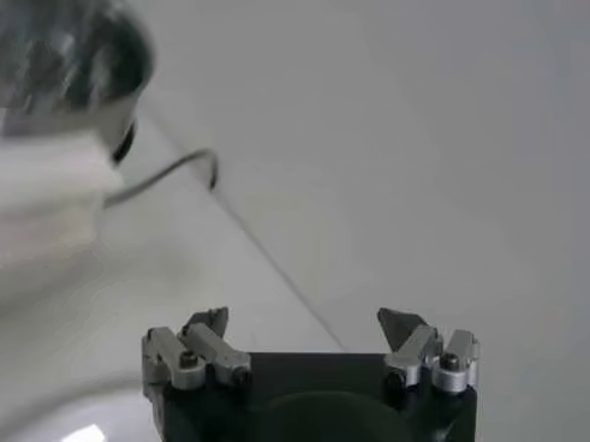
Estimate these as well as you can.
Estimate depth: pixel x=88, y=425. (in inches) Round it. 12 in.
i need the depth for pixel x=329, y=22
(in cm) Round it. 40 cm.
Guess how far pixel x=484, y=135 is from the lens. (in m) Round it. 0.33 m.
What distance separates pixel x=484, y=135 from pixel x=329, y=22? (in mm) 189 mm.
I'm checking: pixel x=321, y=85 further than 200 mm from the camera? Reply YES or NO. YES.
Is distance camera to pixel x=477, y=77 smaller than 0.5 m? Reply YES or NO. YES.
